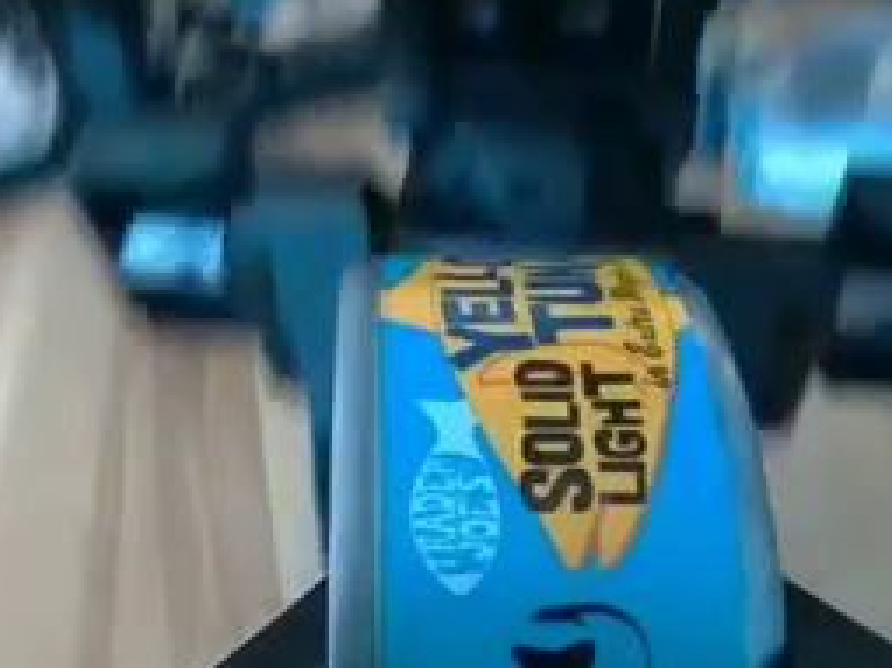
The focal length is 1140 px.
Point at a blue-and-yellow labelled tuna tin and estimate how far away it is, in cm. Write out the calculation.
Position in the image: (554, 550)
Edges: (334, 652), (774, 652)
Apparent size = 774 − 334 = 440 px
Physical size ≈ 3.2 cm
Distance = focal length × physical size ÷ apparent size = 1140 × 3.2 ÷ 440 = 8.3 cm
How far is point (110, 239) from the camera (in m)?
0.230
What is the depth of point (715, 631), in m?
0.082
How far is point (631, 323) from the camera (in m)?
0.097
